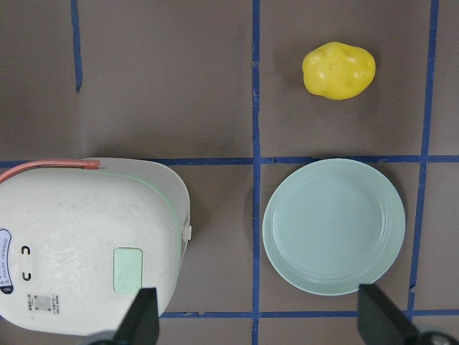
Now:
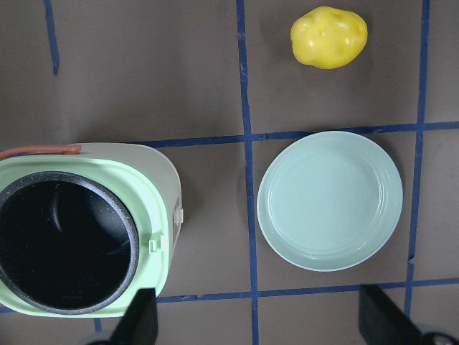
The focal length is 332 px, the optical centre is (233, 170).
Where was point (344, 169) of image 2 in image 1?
[349, 196]
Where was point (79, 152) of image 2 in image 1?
[98, 166]
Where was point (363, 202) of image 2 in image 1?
[367, 229]
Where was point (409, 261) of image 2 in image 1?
[410, 289]
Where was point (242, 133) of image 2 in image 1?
[251, 155]
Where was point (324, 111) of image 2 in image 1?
[331, 139]
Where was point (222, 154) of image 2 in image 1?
[231, 174]
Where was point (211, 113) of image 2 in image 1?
[222, 136]
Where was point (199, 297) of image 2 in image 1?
[200, 315]
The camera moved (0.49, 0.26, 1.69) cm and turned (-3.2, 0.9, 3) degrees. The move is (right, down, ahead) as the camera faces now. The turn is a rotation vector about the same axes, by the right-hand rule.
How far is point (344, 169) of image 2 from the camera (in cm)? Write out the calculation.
In image 1: (349, 196)
Lens distortion: small
Corrected for the turn = (349, 196) rotated by (3.2, -0.9, -3) degrees = (344, 171)
Shift in y = 171 - 169 = 2 px, too small to triangulate
Depth: about 46.0 cm
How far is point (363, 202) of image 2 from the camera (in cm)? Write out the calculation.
In image 1: (367, 229)
Lens distortion: small
Corrected for the turn = (367, 229) rotated by (3.2, -0.9, -3) degrees = (362, 203)
Shift in x = 362 - 363 = -1 px, too small to triangulate
Depth: about 47.0 cm
